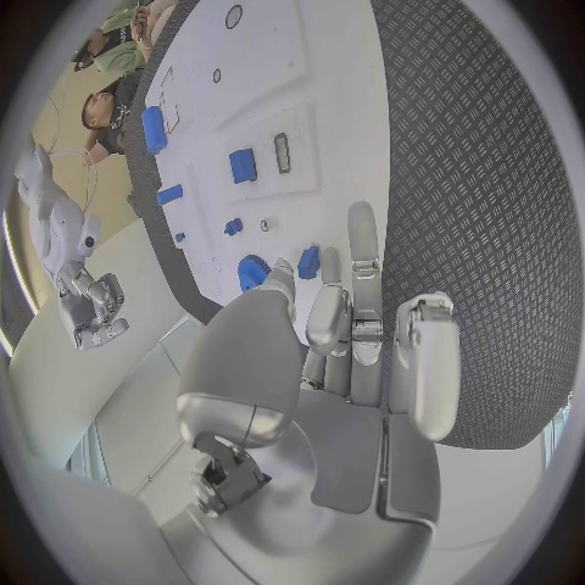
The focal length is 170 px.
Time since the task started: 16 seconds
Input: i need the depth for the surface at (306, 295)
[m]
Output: 0.178 metres.
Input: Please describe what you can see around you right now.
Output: My silver robotic hand is reaching over a white work surface with several blue parts lying on it, next to dark textured panels. Another robotic arm with a metallic hand is on the left. A few people are visible in the upper left corner.
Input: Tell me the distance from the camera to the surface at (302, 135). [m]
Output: 0.096 metres.
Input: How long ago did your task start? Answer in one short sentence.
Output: The task started 16 seconds ago.
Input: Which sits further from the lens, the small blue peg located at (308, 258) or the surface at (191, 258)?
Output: The surface at (191, 258).
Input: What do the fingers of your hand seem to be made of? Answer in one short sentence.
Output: They seem to be made of metal or silver-coloured plastic.
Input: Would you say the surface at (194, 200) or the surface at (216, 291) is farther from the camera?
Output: The surface at (216, 291).
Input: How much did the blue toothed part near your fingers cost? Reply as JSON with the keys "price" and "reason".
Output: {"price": null, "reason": "The price of the part can't be told from the photo."}
